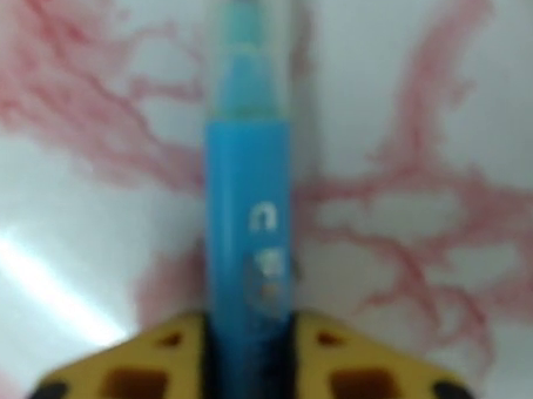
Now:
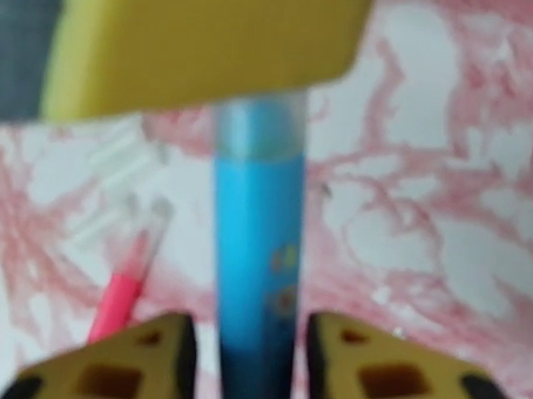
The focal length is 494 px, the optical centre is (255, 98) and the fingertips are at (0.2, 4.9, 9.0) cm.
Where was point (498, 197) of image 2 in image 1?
out of view
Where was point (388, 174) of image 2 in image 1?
[430, 235]
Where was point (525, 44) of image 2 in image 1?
out of view
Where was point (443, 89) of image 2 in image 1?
out of view
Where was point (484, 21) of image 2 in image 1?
out of view
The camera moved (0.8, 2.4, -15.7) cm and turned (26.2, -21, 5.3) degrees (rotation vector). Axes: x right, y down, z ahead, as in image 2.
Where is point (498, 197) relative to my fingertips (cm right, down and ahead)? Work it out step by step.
Same point in image 1: out of view, so can't triangulate
Depth ~ 18.6 cm
Right of the camera ~ 10.4 cm
Down from the camera ~ 4.2 cm
Offset = (right, down, depth) - fingertips = (10.4, 4.2, 18.6) - (0.2, 4.9, 9.0) = (10.2, -0.7, 9.6) cm
Between the fingers? no
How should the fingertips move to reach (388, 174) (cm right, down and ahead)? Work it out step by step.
Same point in image 1: (430, 235)
Lens distortion: small
Without the rotation = (430, 235) rotated by (-26.2, 21, -5.3) degrees = (835, 599)
Disparity in x = 835 - 388 = 447 px
Pixels from centre = 835 - 255 = 580 px
Depth = (focal length * move right - pixels from centre * move ahead) / disparity = (494 * 0.8 - 580 * (-15.7)) / 447 = (395.2 - (-9106)) / 447 = 9501.2 / 447 = 21.3 cm
Right of the camera ~ 6.0 cm
Down from the camera ~ 3.4 cm
Offset = (right, down, depth) - fingertips = (6.0, 3.4, 21.3) - (0.2, 4.9, 9.0) = (5.8, -1.5, 12.3) cm
Between the fingers? no
